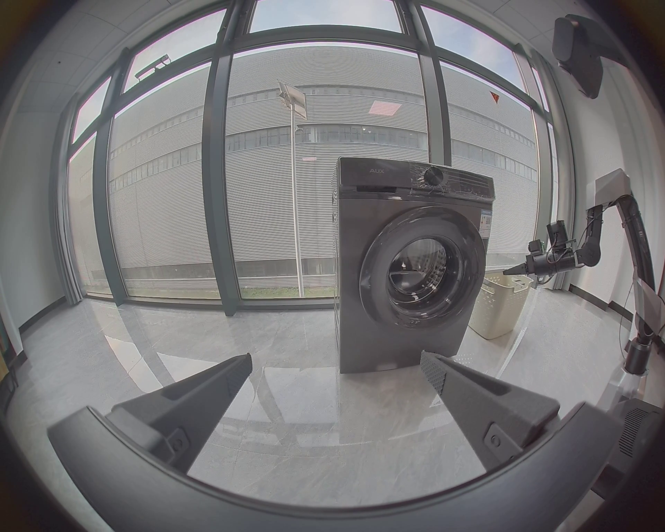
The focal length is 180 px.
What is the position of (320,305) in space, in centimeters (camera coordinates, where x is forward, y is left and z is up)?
(124.5, 8.0, -28.0)

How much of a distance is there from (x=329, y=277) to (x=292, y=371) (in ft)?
2.217

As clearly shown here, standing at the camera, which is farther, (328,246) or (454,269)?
(328,246)

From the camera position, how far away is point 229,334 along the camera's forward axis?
0.964m

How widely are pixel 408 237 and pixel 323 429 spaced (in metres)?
0.701

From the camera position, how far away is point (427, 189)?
0.477 meters

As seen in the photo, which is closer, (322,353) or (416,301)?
(416,301)

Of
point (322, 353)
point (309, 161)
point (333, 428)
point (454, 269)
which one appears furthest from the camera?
point (309, 161)

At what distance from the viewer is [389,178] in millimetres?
467

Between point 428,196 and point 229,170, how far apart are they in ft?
3.843

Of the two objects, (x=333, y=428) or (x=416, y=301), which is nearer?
(x=333, y=428)

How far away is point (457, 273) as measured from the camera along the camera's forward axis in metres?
0.586

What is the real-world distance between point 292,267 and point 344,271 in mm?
735

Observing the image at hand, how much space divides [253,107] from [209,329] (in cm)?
147.5

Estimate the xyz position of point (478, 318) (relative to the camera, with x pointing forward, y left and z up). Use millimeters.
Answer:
(852, -868, -315)

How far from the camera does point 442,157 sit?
0.913 meters

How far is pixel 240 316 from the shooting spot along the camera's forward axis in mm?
1155

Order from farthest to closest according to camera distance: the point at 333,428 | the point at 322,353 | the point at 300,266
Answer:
the point at 300,266, the point at 322,353, the point at 333,428

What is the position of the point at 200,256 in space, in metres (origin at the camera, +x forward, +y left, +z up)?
(1.154, 0.973, 0.066)

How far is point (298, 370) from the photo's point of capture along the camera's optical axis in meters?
0.741

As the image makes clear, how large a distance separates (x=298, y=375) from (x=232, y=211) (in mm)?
1064

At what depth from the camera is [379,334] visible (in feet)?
2.096

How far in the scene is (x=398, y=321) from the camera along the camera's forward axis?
625 millimetres
